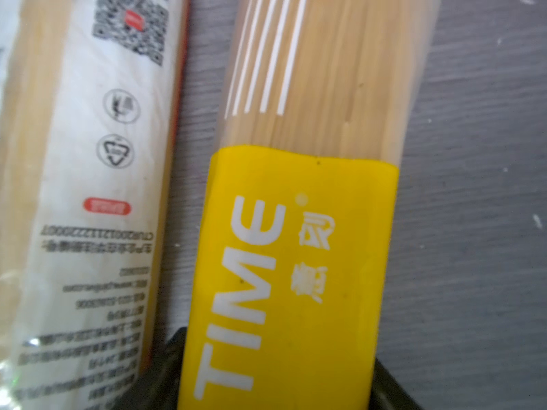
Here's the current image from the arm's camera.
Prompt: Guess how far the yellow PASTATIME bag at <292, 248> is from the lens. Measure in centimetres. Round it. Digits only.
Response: 6

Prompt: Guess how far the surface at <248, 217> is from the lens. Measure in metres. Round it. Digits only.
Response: 0.06

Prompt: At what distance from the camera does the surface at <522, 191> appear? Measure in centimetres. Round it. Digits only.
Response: 10

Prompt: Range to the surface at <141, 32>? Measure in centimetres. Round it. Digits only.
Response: 8

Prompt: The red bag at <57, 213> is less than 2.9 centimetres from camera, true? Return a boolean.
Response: false

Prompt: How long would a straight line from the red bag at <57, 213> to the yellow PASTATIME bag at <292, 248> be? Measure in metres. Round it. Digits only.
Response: 0.07

